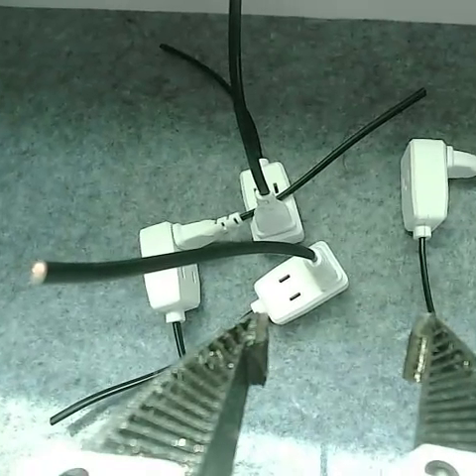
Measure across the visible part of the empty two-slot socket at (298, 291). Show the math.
True size ≈ 3.1 cm
Edges: (281, 262), (310, 310)
Apparent size = √((310 − 281)² + (310 − 262)²) = 56 px
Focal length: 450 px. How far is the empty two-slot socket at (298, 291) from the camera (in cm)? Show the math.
Distance from the camera = focal length × true size ÷ apparent size = 450 × 3.1 ÷ 56 = 24.9 cm
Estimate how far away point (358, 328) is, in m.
0.259
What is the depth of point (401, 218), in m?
0.273
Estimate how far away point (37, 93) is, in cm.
32.0
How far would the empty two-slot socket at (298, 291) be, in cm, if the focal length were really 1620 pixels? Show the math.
Distance from the camera = focal length × true size ÷ apparent size = 1620 × 3.1 ÷ 56 = 89.7 cm
